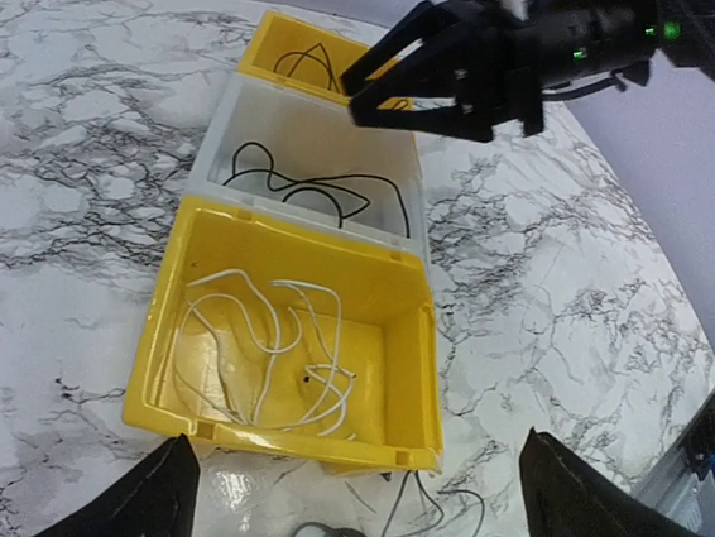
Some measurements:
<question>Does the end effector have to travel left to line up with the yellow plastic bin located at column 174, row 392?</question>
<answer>Yes</answer>
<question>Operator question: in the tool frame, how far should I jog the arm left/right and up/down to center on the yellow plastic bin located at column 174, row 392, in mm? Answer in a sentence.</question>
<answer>It's 105 millimeters left and 83 millimeters down in the gripper's frame.</answer>
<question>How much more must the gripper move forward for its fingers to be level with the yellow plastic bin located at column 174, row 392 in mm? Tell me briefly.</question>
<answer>101 millimeters.</answer>
